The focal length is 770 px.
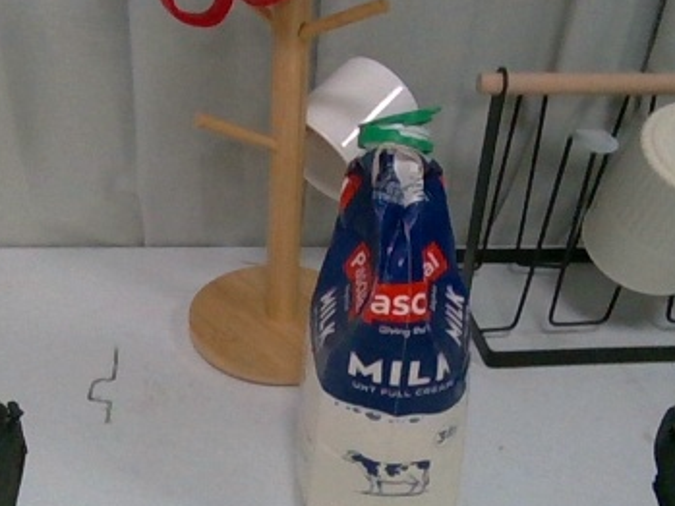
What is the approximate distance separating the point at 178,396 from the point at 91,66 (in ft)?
0.746

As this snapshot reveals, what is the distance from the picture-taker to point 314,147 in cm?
47.6

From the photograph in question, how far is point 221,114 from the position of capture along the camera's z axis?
1.744 feet

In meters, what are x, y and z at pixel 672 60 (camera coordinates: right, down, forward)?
(0.235, -0.136, 0.569)

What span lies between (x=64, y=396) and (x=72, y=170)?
0.582ft

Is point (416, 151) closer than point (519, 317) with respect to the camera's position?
Yes

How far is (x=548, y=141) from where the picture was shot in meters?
0.568

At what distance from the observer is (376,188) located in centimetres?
29.6

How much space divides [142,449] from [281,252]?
14.8 cm

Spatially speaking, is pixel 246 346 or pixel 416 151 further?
pixel 246 346

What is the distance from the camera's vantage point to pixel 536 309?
0.572 metres

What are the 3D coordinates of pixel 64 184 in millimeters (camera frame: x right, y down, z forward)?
(-203, -51, 558)

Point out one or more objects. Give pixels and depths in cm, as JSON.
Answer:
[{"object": "milk", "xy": [389, 356], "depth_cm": 30.5}]

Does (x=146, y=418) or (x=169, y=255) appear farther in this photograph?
(x=169, y=255)

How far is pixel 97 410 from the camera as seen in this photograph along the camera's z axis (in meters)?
0.453

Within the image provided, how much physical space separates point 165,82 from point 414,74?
0.171 m

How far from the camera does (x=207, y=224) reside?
0.600m

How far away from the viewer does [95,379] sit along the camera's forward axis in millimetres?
475
